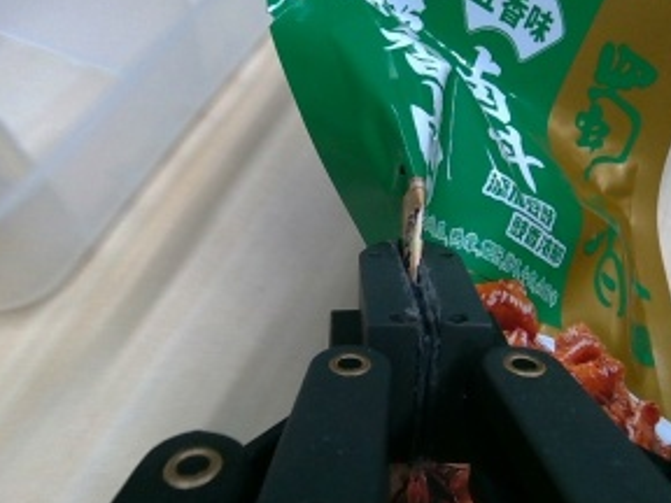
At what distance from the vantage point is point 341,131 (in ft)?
0.375

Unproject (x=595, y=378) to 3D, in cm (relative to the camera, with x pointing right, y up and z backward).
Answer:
(5.9, -2.9, -11.1)

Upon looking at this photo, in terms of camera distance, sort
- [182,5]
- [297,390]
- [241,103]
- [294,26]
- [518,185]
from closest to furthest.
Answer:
1. [294,26]
2. [518,185]
3. [297,390]
4. [241,103]
5. [182,5]

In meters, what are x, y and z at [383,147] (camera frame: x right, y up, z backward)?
(0.010, 0.022, -0.108)

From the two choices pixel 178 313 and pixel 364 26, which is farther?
pixel 178 313

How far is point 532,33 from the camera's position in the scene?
5.56 inches

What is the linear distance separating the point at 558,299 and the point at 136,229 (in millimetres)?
143

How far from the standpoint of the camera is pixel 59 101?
0.214m

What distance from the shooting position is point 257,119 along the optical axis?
0.214 m

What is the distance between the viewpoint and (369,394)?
6.4cm

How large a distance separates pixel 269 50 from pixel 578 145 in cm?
14.7

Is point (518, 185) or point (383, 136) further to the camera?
point (518, 185)

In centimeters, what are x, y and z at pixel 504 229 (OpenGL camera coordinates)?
(4.4, 0.6, -13.0)

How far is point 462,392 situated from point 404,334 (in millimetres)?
13

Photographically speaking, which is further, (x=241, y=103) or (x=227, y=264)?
(x=241, y=103)

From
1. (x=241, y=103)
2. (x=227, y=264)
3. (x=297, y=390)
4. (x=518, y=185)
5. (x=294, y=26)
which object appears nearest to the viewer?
(x=294, y=26)

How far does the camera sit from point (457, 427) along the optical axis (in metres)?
0.080

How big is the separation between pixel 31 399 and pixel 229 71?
147 millimetres

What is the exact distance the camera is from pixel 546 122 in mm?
157

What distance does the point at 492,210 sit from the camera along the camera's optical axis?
128 millimetres

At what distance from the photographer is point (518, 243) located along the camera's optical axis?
133mm

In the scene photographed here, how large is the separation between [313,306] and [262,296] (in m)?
0.018

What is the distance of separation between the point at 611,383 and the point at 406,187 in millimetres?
64
